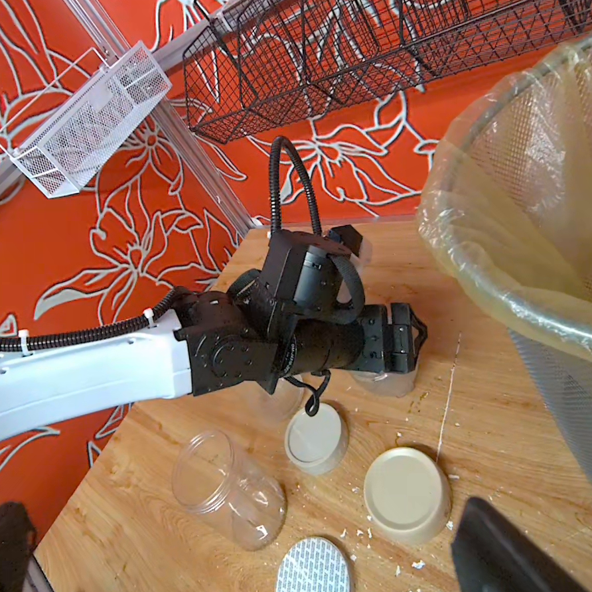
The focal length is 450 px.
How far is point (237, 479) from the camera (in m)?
0.48
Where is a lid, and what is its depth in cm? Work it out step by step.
Position in the image: (312, 587)
Endpoints: (275, 589), (351, 589)
Apparent span = 351 - 275 = 76 px
Physical span ≈ 8.0 cm
Depth = focal length · physical span / apparent span = 450 · 8.0 / 76 = 47.4 cm
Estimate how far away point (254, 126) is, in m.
0.80
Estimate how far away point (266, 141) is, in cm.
83.7
